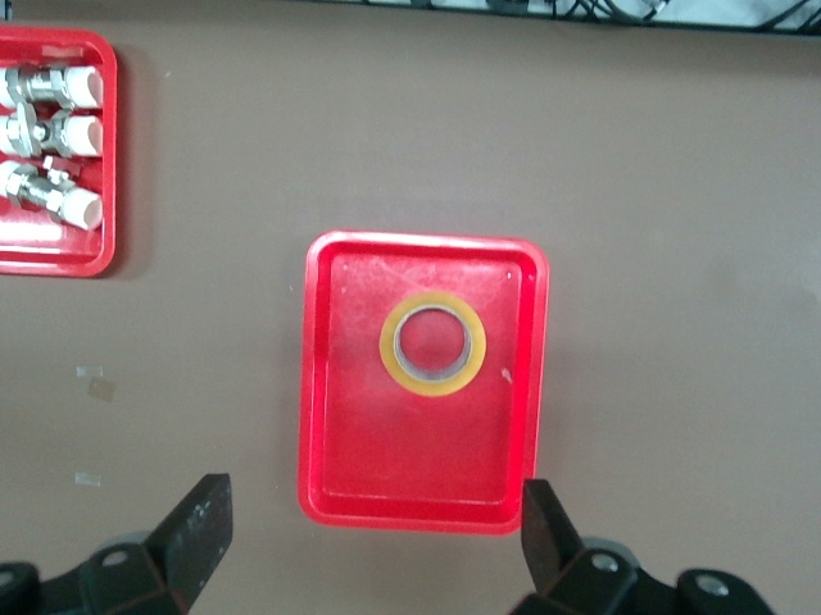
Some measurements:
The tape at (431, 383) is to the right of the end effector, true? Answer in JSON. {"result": true}
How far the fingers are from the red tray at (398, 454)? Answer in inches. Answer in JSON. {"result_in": 17.1}
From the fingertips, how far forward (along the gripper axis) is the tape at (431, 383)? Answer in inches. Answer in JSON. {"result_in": 14.0}
